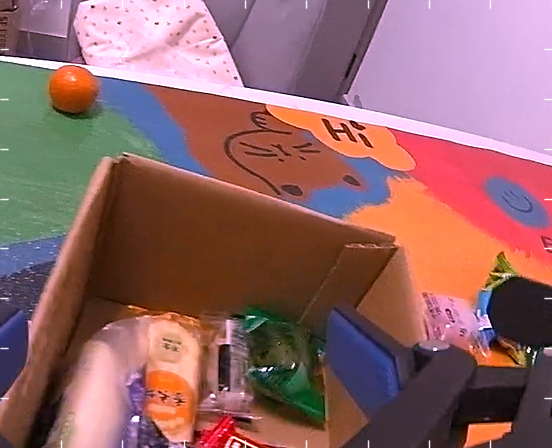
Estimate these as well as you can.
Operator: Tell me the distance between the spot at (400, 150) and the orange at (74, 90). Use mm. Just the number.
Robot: 349
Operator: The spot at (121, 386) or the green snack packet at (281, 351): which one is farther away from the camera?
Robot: green snack packet at (281, 351)
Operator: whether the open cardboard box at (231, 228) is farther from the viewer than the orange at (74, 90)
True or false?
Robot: False
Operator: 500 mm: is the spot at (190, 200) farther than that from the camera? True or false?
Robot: False
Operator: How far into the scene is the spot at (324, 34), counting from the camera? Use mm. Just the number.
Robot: 2109
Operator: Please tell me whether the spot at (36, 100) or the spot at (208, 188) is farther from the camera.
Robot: spot at (36, 100)
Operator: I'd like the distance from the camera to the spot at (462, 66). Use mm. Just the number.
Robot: 1625
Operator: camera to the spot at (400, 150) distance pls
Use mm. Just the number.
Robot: 615
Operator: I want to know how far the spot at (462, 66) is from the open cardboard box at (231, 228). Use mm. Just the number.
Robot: 1541
